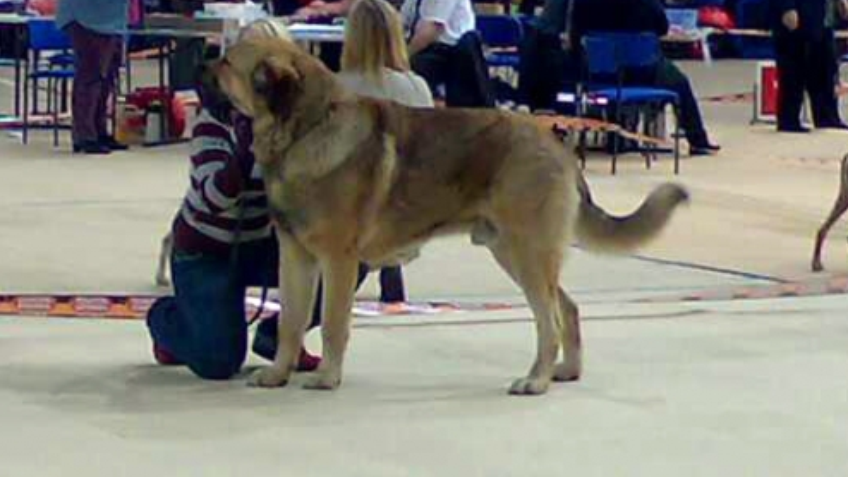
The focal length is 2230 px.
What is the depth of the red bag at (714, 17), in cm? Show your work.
Edges: (698, 16), (734, 18)
Real size ≈ 36.4 cm
Size in pixels = √((734 - 698)² + (18 - 16)²) = 36 px
Depth = focal length · real size / size in pixels = 2230 · 36.4 / 36 = 2254.8 cm
